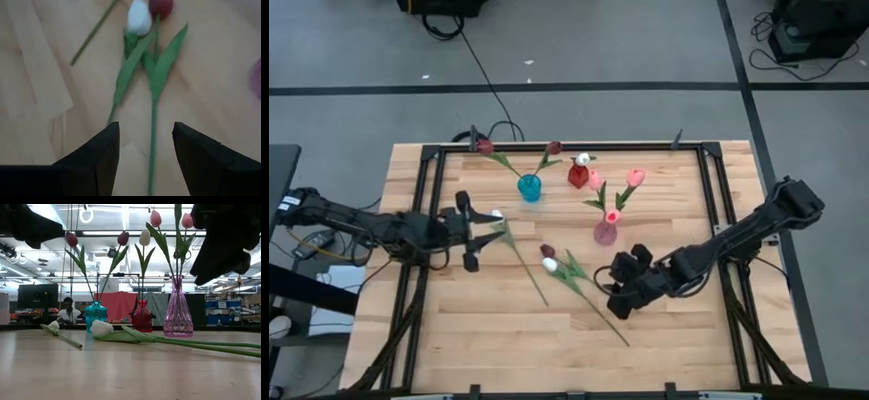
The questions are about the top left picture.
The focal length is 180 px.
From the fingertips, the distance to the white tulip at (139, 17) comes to 7 inches.
